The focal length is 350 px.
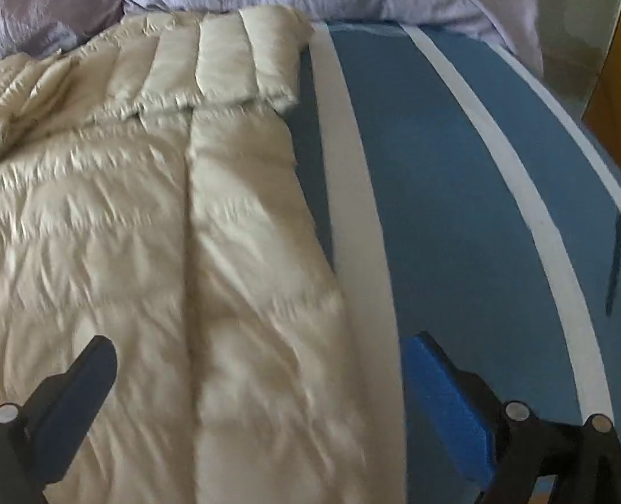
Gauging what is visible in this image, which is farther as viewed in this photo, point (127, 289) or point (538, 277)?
point (538, 277)

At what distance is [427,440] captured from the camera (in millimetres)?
136

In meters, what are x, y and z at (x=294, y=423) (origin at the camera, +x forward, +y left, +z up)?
(0.122, 0.004, -0.064)

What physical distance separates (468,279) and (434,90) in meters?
0.203

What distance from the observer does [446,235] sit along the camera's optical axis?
0.199 metres

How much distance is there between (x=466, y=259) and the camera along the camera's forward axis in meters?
0.189

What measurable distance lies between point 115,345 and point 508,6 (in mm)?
605

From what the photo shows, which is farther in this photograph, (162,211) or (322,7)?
(322,7)

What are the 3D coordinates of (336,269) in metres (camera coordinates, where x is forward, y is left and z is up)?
(0.183, -0.013, -0.009)

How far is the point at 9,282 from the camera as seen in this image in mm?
143

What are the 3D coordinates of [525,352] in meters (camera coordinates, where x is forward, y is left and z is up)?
(0.156, -0.115, -0.052)

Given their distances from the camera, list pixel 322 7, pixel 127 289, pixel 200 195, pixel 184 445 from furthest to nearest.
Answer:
pixel 322 7 → pixel 200 195 → pixel 127 289 → pixel 184 445

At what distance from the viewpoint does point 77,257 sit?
0.150 meters

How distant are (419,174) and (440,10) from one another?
1.039 ft

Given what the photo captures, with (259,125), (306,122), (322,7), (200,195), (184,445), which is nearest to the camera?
(184,445)

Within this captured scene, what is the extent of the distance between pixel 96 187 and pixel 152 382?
0.117 m

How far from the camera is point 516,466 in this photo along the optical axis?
53 mm

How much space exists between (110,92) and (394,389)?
29.2cm

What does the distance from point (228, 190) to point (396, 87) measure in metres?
0.209

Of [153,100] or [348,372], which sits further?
[153,100]

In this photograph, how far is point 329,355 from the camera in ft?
0.450

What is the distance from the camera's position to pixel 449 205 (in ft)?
0.696

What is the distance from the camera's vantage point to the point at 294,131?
25.0cm
